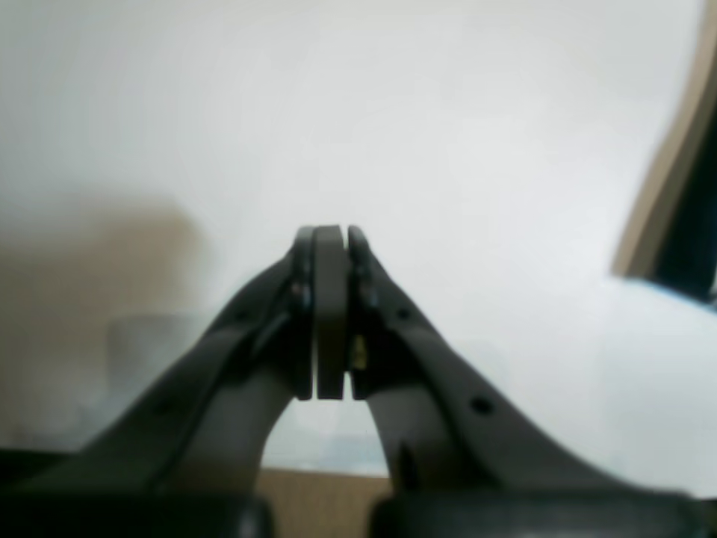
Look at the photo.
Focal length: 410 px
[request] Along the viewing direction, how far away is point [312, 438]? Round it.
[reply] 19 cm.
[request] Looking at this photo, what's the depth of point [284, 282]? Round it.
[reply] 9 cm.
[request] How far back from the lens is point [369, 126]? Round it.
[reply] 17 cm.
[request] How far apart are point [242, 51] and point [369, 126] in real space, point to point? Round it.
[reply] 6 cm.
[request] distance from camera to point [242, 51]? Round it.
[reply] 17 cm.
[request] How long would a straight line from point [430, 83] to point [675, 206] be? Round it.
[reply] 11 cm.
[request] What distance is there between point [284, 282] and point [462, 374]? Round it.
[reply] 4 cm.
